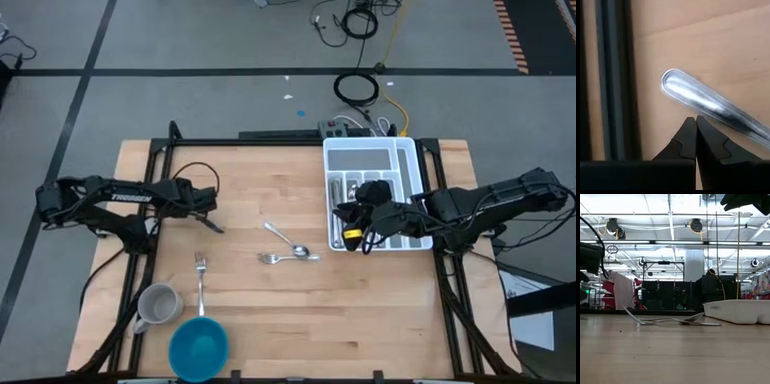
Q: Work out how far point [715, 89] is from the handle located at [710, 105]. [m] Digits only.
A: 0.011
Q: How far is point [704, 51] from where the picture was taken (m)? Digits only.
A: 0.118
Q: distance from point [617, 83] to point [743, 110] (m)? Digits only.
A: 0.088
